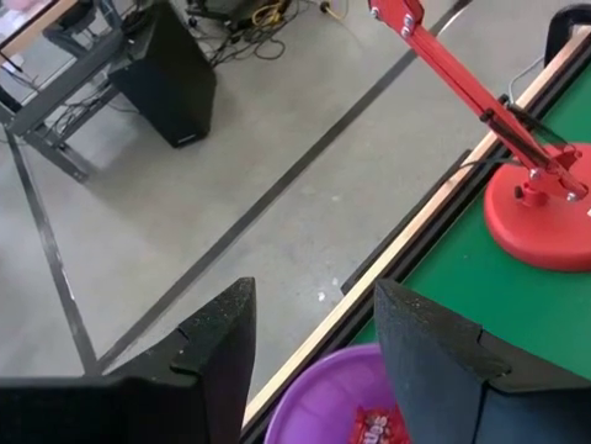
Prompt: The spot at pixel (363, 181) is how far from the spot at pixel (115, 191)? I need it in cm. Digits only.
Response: 158.7

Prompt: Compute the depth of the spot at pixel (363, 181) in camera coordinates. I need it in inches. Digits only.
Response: 64.6

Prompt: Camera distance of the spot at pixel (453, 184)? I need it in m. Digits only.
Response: 0.485

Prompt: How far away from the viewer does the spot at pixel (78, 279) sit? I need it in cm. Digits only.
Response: 209.2

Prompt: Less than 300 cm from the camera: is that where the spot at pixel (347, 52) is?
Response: yes

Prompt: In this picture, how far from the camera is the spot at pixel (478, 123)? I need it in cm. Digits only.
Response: 155.9

